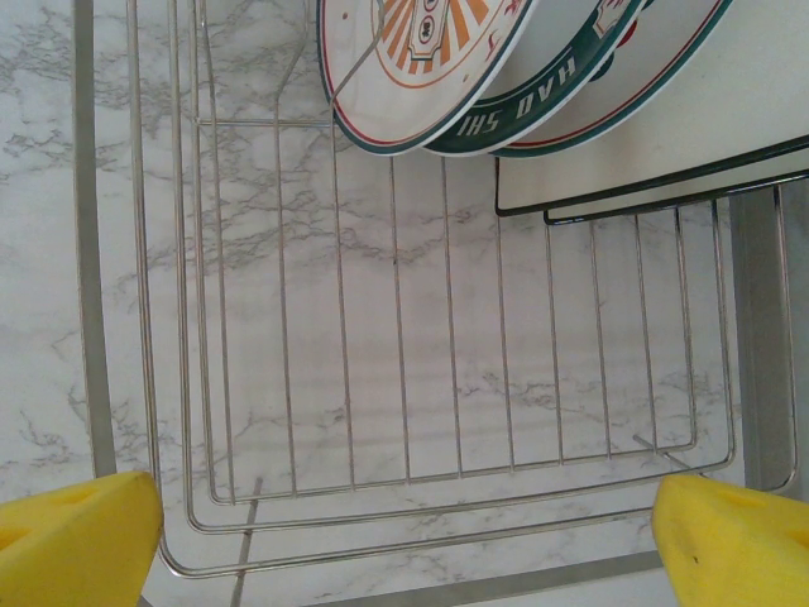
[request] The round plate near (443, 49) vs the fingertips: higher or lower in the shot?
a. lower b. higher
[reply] b. higher
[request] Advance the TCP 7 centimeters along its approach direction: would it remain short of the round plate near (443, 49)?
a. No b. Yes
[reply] b. Yes
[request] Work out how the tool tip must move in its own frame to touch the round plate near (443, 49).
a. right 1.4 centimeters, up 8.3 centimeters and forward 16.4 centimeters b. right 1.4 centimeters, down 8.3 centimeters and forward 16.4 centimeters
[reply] a. right 1.4 centimeters, up 8.3 centimeters and forward 16.4 centimeters
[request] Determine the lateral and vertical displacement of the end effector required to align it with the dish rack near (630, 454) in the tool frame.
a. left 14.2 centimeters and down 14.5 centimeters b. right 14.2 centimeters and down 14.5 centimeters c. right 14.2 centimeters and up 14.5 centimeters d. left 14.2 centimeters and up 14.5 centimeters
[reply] b. right 14.2 centimeters and down 14.5 centimeters
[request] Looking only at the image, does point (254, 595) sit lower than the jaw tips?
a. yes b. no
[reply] a. yes
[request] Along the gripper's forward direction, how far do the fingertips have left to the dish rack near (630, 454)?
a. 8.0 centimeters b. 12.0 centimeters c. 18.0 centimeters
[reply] c. 18.0 centimeters
